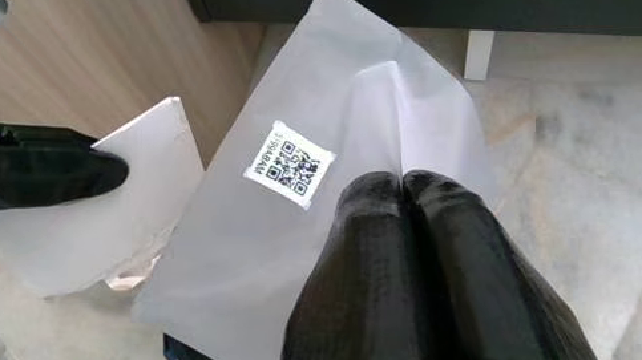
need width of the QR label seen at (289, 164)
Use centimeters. About 1.5 centimeters, judging by the image.
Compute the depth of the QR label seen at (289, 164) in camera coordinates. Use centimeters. Estimated at 12.3 centimeters.
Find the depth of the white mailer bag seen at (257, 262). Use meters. It's roughly 0.116 meters from the lens.
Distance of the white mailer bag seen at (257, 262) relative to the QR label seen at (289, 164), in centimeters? Around 2.3 centimeters.
